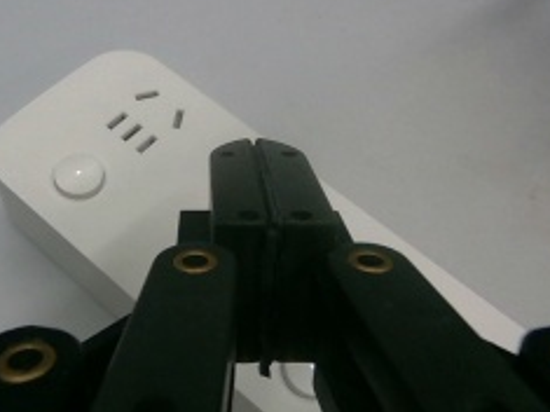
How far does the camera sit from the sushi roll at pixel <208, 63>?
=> The camera can't see the sushi roll from here.
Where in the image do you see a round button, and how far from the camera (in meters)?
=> <78, 176>, 0.14 m
